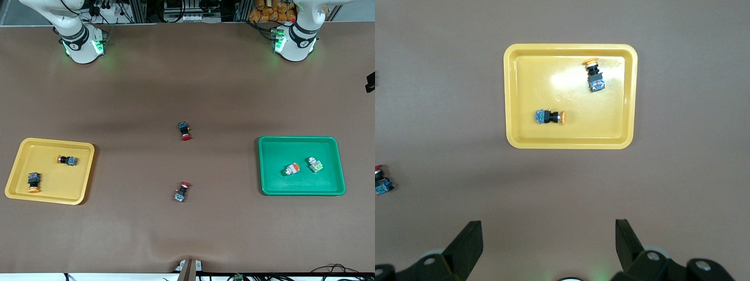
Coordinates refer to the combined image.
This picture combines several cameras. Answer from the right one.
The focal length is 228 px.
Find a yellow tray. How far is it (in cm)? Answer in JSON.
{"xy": [568, 143], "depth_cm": 60.0}
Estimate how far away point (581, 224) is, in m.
0.665
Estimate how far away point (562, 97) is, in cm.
60.1
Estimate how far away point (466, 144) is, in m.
0.629
